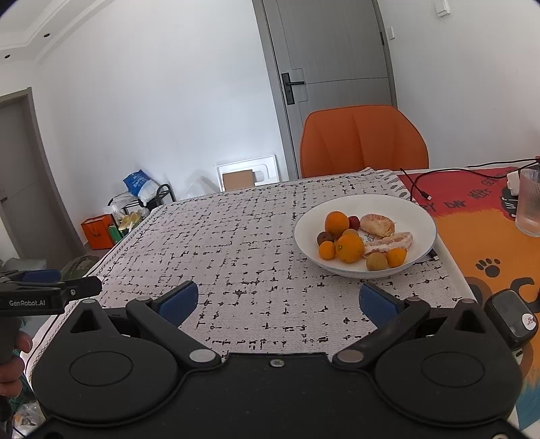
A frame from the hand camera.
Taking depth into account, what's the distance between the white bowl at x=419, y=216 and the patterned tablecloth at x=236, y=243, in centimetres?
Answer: 30.4
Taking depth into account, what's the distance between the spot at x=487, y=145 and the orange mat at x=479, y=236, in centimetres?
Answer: 68.9
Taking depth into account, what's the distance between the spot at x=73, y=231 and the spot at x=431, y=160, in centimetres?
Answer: 333.7
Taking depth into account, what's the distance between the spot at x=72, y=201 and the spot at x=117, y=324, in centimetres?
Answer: 307.4
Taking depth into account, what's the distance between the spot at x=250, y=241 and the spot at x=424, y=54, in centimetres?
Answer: 132.6
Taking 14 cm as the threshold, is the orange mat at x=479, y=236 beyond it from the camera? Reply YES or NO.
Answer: YES
